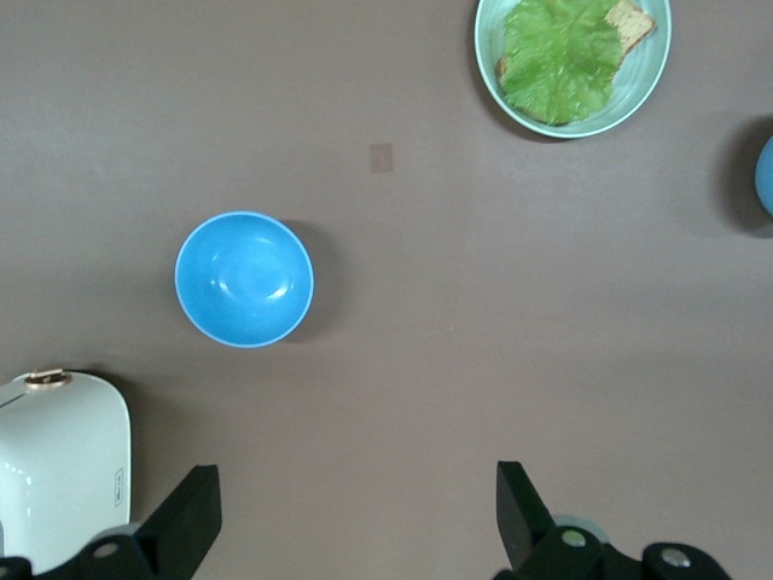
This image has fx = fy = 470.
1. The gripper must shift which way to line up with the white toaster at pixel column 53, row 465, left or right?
Left.
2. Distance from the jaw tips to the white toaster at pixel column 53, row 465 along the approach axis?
0.229m.
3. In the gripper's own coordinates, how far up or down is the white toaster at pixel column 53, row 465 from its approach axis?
Down by 0.106m.
